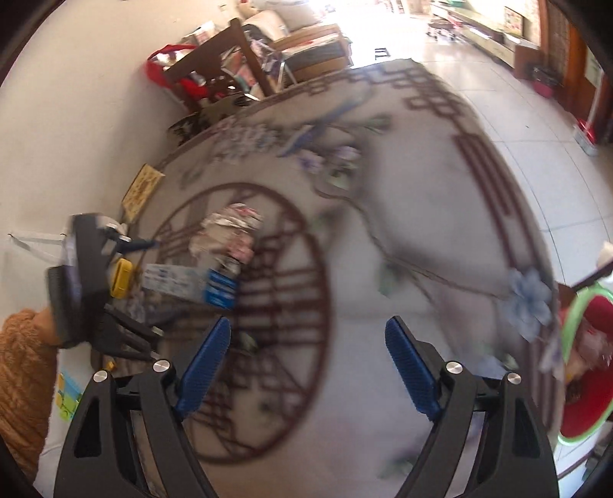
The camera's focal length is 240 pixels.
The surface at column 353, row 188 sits 26cm from the camera.
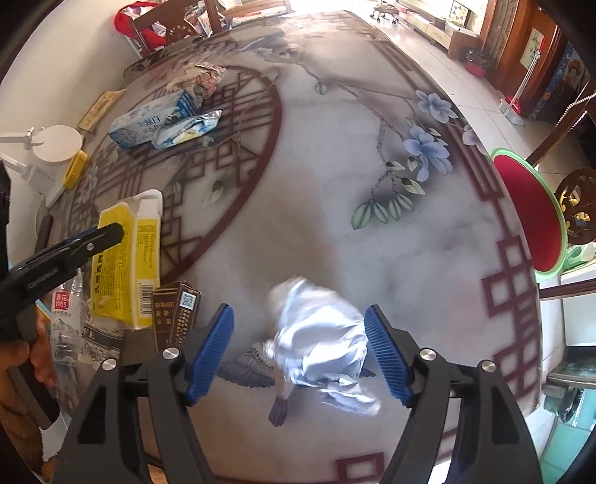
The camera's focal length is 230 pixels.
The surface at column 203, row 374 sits 7cm from the camera.
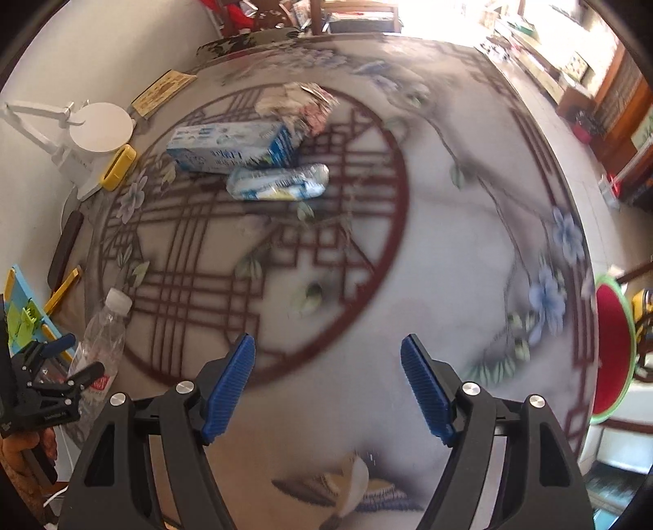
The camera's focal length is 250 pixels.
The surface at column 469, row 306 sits 18cm from the camera.
